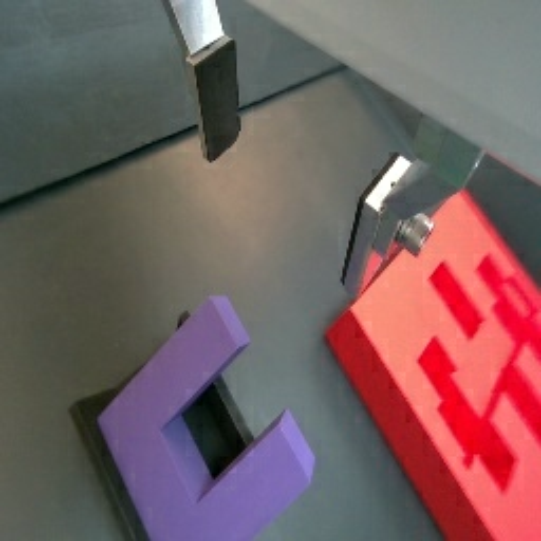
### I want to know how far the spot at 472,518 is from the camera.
Roughly 26.0 cm.

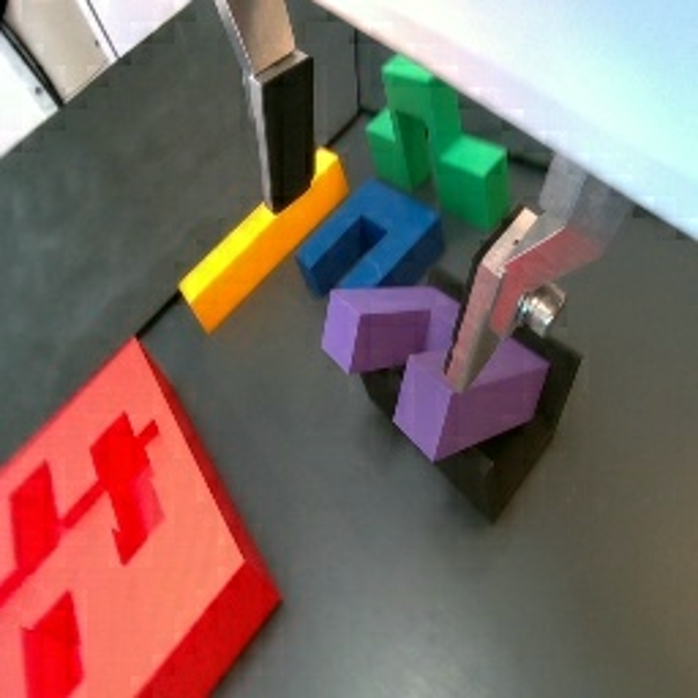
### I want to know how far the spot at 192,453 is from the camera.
Roughly 29.8 cm.

